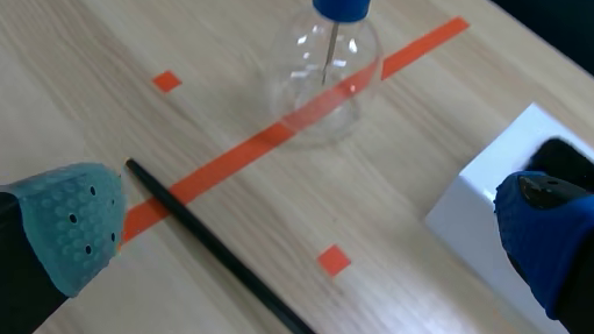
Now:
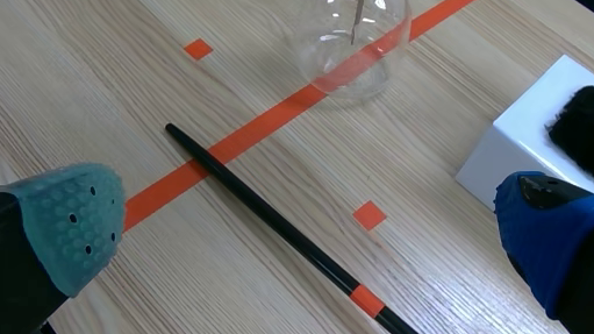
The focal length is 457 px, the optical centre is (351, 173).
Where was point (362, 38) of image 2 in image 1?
[334, 76]
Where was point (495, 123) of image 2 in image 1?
[463, 172]
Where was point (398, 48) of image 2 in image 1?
[369, 88]
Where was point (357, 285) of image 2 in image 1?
out of view
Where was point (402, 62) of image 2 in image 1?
[374, 101]
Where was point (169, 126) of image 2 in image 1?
[129, 161]
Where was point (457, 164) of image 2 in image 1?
[425, 208]
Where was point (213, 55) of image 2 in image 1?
[181, 88]
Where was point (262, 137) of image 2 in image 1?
[226, 176]
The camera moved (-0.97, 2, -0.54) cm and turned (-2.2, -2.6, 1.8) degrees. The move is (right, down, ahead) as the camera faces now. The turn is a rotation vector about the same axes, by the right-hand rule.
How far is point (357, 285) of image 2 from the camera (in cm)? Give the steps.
Match in image 1: out of view, so can't triangulate
Depth ≈ 29.1 cm
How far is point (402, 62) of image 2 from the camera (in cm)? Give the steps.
Match in image 1: (374, 101)
Lens distortion: small
Without the rotation = (374, 101) rotated by (2.2, 2.6, -1.8) degrees = (393, 82)
Shift in y = 82 − 62 = 20 px
Pixels from centre = 82 − 173 = -91 px
Depth = (focal length × move down − pixels from centre × move ahead) / shift = (457 × 2 − (-91) × (-0.54)) / 20 = (914 − 49.14) / 20 = 864.86 / 20 = 43.2 cm
